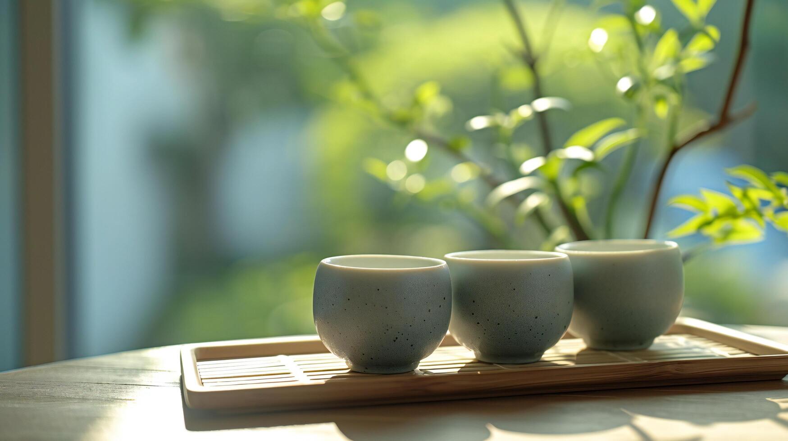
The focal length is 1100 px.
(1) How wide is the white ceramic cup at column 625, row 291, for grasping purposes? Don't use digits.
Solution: eight centimetres
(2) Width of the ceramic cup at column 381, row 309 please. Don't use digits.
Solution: seven centimetres
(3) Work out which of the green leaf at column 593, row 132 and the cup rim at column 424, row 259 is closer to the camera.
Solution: the cup rim
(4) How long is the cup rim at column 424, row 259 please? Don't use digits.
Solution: seven centimetres
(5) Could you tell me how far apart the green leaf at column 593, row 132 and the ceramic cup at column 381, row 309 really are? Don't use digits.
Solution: twenty-four centimetres
